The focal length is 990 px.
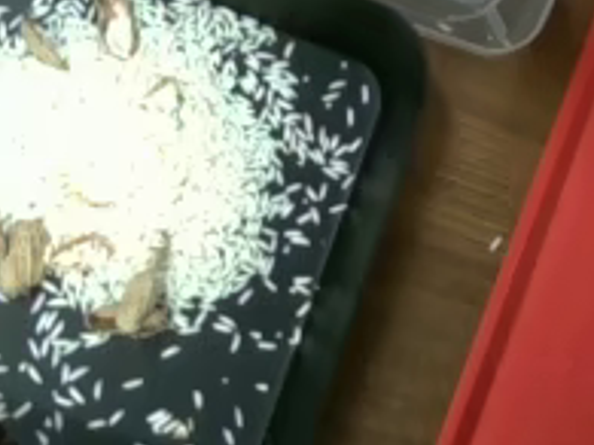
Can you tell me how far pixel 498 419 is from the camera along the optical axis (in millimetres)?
359

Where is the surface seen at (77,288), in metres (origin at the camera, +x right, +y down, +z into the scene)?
(-0.069, 0.020, 0.351)

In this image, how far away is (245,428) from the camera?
353mm

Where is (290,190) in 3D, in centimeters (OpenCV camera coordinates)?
(-0.1, -1.2, 36.1)

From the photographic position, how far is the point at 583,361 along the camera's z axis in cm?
36.3

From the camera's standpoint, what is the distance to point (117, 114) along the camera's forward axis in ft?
1.173

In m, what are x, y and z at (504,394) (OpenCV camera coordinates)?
(0.076, 0.063, 0.360)

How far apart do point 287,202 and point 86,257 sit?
68 mm

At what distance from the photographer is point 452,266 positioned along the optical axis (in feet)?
1.199

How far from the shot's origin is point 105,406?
350 millimetres

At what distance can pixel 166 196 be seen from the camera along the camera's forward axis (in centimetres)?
35.5

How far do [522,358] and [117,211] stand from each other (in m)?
0.152

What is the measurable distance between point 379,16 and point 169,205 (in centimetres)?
9.6

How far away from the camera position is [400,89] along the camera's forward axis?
1.159 ft

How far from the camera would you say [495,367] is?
361 millimetres

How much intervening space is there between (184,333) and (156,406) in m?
0.025
